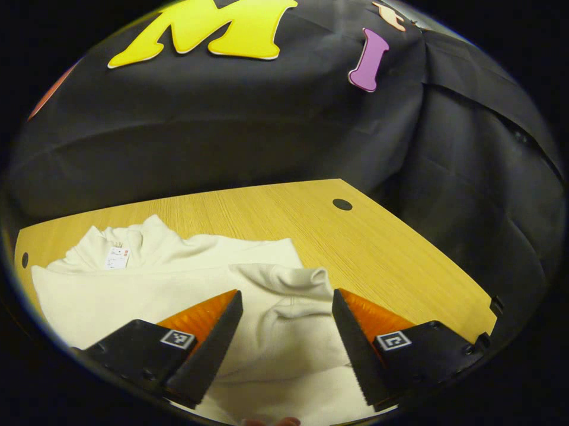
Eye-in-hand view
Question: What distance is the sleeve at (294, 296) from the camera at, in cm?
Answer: 19.9

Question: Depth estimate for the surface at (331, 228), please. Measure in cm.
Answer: 34.9

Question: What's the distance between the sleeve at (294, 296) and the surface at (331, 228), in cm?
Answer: 18.4

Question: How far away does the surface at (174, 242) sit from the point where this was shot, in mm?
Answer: 233

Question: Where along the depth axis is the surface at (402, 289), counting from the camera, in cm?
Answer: 23.4

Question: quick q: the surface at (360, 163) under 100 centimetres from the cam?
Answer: Yes

